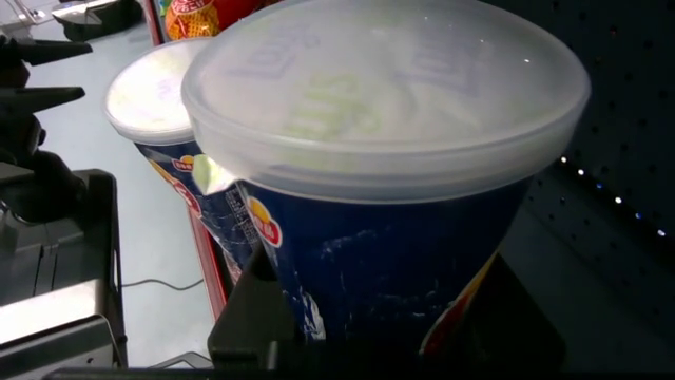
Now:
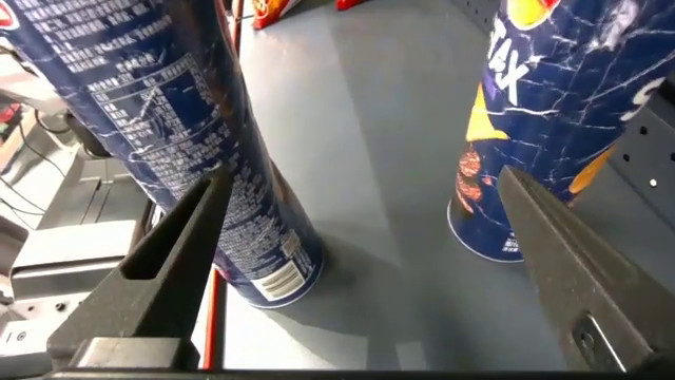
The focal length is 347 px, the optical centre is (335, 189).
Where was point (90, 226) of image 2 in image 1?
[46, 295]
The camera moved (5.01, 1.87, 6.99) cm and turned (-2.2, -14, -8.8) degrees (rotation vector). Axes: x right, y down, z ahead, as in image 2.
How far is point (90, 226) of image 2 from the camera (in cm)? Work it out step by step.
Same point in image 1: (46, 295)
Lens distortion: small
Corrected for the turn = (46, 295) rotated by (2.2, 14, 8.8) degrees = (159, 234)
Disparity in x = 159 - 90 = 69 px
Pixels from centre = 159 - 335 = -176 px
Depth = (focal length * move right - pixels from centre * move ahead) / disparity = (347 * 5.01 - (-176) * 6.99) / 69 = (1738.47 - (-1230.24)) / 69 = 2968.71 / 69 = 43.0 cm
